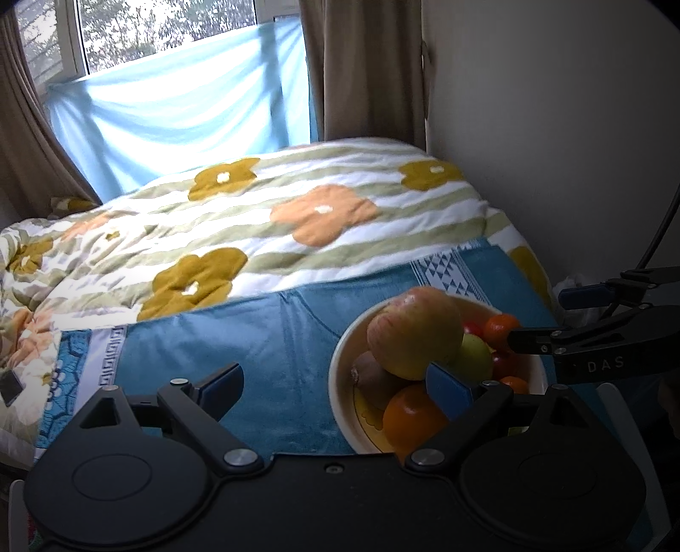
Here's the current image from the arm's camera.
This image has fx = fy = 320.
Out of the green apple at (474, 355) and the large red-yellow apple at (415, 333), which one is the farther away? the green apple
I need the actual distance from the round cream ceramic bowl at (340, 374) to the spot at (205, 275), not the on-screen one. about 554 mm
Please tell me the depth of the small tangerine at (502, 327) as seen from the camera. about 262 mm
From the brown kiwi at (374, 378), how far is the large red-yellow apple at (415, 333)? about 65 mm
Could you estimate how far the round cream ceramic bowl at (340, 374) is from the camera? about 272 mm
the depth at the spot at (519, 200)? about 892 mm
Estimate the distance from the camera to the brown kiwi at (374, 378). about 257 mm
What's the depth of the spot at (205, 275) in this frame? about 714 mm
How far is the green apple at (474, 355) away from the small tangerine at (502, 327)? about 44 mm
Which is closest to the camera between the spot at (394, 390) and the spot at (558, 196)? the spot at (394, 390)
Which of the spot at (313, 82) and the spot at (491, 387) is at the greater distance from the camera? the spot at (313, 82)
